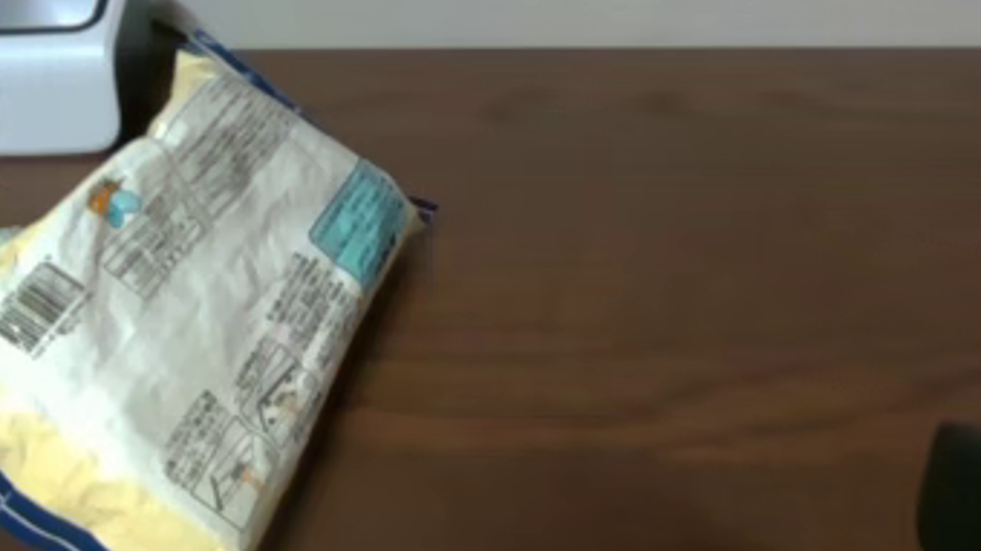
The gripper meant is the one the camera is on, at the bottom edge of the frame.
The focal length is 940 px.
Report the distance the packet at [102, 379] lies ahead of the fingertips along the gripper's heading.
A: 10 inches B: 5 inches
B
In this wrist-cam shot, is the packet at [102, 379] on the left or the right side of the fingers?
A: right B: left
B
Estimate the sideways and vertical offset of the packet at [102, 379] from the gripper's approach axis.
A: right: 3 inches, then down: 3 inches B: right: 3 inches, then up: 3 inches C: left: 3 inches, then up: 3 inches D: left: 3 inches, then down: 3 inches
D
